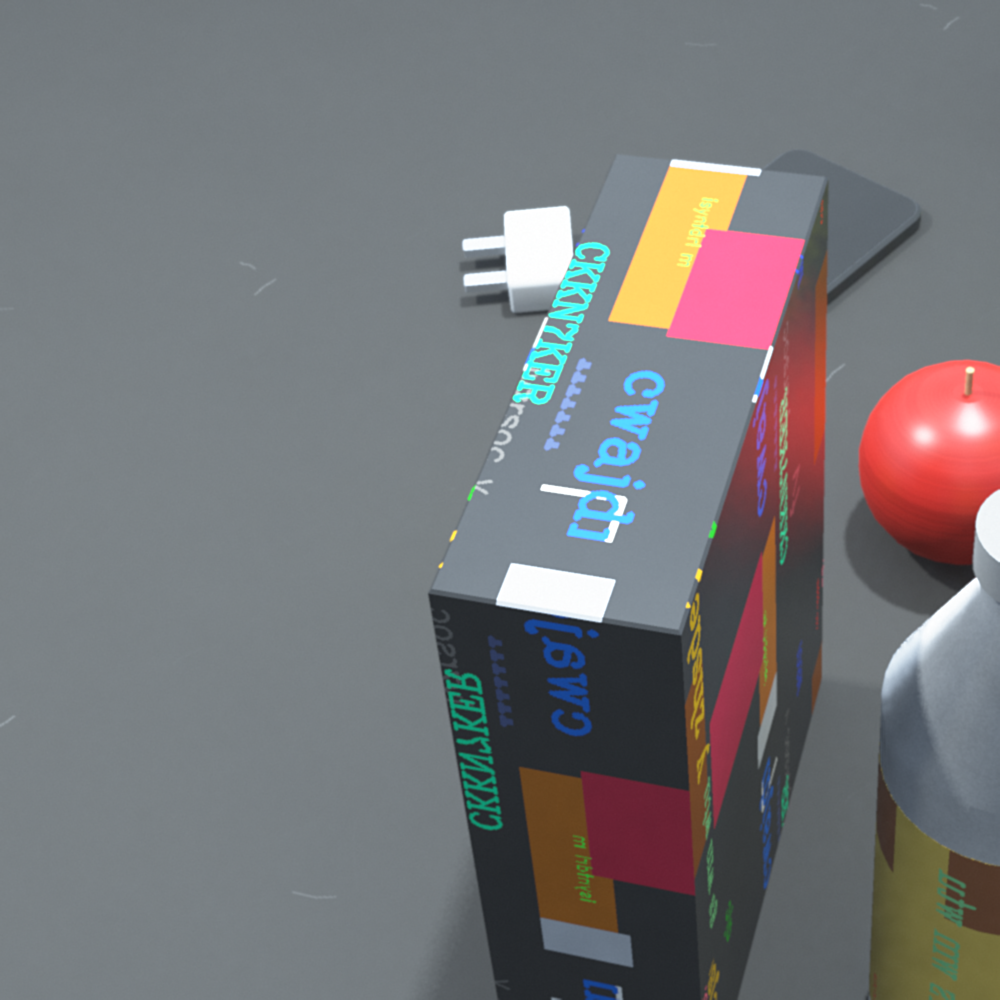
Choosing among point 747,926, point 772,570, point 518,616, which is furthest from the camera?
point 747,926

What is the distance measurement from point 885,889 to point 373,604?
0.836ft

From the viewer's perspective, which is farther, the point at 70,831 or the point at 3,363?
the point at 3,363

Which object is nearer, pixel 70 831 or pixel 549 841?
pixel 549 841

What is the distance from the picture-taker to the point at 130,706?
77.1cm

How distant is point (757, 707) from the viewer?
0.621 meters

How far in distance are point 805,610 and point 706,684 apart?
157 mm

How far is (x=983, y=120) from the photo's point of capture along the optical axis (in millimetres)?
954

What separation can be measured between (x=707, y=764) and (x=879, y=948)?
0.101 m

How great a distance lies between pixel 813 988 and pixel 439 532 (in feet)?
0.747

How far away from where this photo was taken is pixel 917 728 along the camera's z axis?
543mm

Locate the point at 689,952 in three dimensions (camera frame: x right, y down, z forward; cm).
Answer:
(4.9, 11.7, 58.5)

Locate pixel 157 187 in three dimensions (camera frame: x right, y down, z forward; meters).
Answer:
(-0.147, -0.135, 0.975)

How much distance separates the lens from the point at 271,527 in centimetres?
82.5

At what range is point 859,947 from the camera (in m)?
0.678

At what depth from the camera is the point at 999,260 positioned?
891 mm

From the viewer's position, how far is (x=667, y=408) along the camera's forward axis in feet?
1.789

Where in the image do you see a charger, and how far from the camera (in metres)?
(528, 258), 0.890 metres
